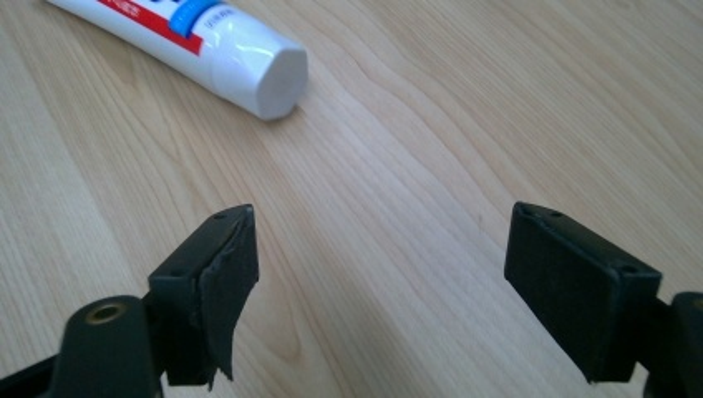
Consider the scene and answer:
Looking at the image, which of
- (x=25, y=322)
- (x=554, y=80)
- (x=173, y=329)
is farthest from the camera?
(x=554, y=80)

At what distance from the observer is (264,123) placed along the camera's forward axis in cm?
18.1

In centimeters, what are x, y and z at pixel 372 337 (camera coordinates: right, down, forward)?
(0.9, 5.7, 14.7)

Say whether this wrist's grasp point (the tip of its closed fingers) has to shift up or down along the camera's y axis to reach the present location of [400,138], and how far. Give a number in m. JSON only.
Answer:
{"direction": "up", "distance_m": 0.038}

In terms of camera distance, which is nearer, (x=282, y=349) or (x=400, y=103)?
(x=282, y=349)

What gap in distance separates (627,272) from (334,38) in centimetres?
18.8

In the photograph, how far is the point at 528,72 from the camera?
0.212m

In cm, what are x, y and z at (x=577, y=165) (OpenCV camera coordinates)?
(12.1, -1.8, 19.0)

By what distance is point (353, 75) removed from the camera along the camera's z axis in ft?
0.650

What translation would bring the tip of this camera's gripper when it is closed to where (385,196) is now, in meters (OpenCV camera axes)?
(0.008, -0.008, 0.060)

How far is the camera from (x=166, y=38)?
160mm

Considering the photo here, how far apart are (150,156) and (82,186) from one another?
0.100 ft

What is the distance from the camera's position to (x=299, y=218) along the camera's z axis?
165 millimetres

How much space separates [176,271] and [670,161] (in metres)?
0.249

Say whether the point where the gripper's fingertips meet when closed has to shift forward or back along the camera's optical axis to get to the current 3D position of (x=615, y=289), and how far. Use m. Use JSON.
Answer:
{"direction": "back", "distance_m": 0.049}

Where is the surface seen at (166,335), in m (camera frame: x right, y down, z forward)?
(-0.033, 0.025, 0.065)

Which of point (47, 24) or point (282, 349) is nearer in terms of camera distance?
point (282, 349)

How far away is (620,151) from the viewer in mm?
197

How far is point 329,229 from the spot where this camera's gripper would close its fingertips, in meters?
0.055

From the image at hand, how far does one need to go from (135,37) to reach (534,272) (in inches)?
7.60

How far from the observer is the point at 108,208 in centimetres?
15.6

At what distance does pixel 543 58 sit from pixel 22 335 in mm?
289

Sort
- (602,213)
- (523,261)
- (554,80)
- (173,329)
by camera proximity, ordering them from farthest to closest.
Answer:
(554,80) → (602,213) → (523,261) → (173,329)

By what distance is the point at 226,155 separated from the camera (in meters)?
0.172

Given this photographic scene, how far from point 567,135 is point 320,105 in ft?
0.447

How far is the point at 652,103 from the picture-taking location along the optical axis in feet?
0.698

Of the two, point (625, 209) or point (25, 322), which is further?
point (625, 209)
